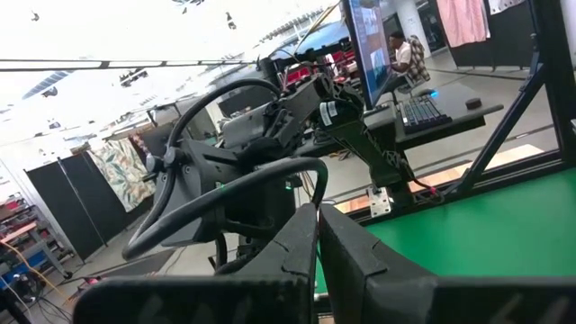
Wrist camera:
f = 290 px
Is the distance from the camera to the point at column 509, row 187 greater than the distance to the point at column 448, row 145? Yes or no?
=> No.
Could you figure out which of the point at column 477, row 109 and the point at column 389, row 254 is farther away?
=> The point at column 477, row 109.
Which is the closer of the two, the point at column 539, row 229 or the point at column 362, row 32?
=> The point at column 539, row 229.
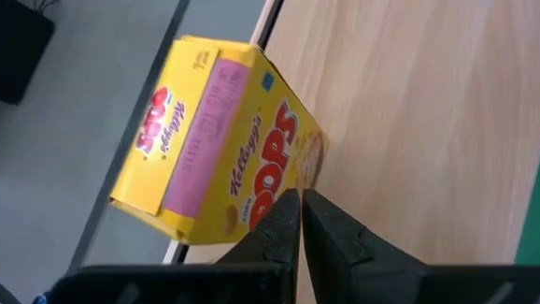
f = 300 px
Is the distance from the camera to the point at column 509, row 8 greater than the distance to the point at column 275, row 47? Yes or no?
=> No.
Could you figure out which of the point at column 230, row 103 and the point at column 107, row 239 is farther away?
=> The point at column 107, row 239.
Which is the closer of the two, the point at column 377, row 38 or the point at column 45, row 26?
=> The point at column 377, row 38.
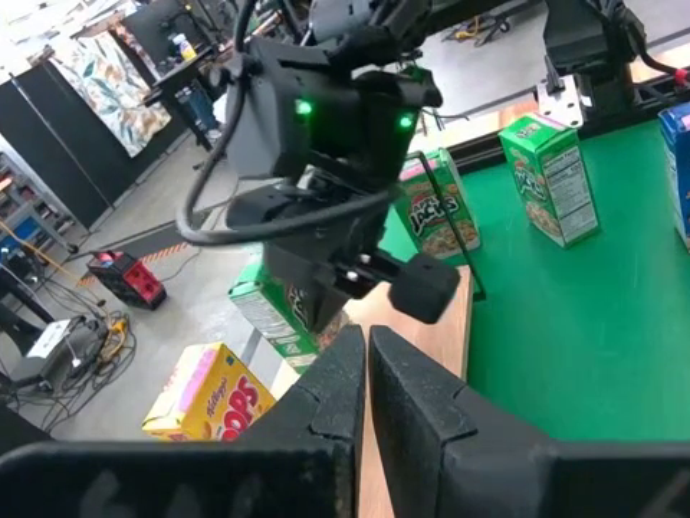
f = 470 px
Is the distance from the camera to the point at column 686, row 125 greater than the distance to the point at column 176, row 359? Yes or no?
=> No.
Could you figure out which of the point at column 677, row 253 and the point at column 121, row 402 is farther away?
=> The point at column 121, row 402.
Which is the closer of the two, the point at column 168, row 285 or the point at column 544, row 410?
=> The point at column 544, row 410.
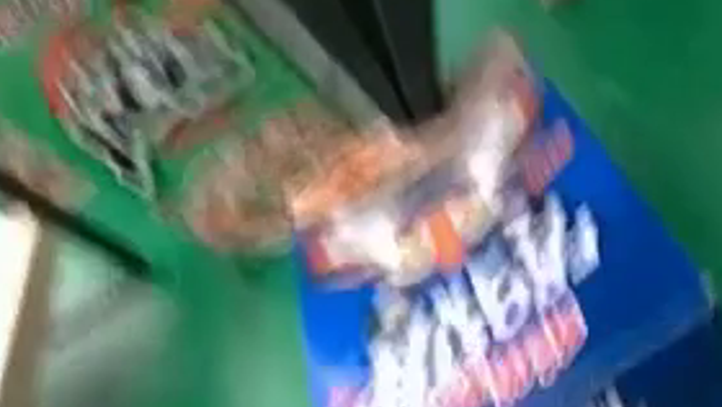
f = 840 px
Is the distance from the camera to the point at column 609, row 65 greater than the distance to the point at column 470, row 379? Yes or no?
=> Yes.
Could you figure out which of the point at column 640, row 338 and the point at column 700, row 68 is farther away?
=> The point at column 700, row 68.
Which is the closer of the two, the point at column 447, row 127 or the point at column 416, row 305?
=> The point at column 416, row 305.
